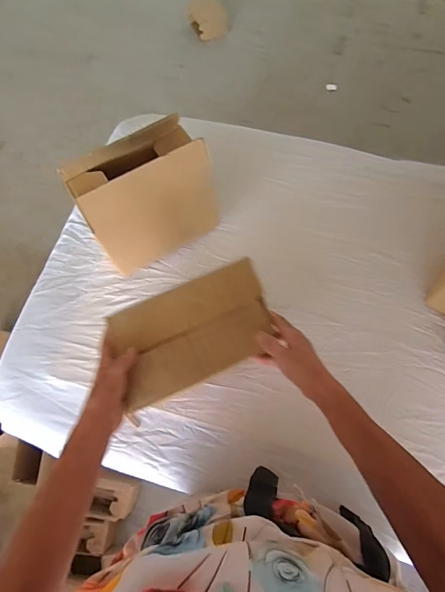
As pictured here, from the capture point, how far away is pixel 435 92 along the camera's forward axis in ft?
5.889

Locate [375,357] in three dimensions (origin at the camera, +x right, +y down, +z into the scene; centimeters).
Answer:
(28.5, 11.6, 66.7)

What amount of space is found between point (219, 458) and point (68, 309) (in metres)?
0.415

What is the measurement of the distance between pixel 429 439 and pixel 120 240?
0.640m

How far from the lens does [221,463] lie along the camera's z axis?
61.0 cm

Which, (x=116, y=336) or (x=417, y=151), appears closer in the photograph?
(x=116, y=336)

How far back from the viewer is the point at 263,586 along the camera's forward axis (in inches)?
8.64

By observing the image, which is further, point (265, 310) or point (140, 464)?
point (140, 464)

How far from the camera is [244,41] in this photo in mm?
1999

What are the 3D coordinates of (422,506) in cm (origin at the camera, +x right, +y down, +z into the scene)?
(16.9, 17.9, 30.3)

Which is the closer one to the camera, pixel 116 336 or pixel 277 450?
pixel 116 336

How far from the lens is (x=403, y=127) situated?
5.756 ft

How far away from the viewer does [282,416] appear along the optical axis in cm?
62.5

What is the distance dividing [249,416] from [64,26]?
2.435m

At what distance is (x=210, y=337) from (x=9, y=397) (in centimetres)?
43.7

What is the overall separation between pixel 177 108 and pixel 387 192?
143.2 centimetres

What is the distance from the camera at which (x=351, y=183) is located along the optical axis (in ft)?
2.606

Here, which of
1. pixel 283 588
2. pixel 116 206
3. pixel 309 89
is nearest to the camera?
pixel 283 588

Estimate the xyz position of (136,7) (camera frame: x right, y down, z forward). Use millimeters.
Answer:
(-514, -1727, 2138)

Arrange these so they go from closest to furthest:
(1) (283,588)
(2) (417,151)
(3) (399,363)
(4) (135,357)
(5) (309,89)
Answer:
(1) (283,588)
(4) (135,357)
(3) (399,363)
(2) (417,151)
(5) (309,89)

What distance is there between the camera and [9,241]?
1559 millimetres

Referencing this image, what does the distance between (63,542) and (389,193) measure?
32.31 inches

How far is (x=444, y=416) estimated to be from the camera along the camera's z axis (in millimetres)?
626
